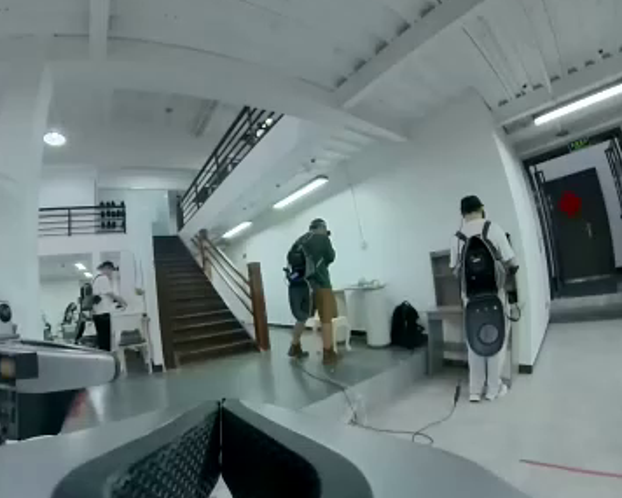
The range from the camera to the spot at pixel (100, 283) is 297cm.
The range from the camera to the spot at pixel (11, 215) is 72cm.
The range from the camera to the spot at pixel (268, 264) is 575cm.
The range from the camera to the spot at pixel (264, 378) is 248cm.
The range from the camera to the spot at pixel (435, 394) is 239cm.
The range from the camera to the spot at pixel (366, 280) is 374cm.
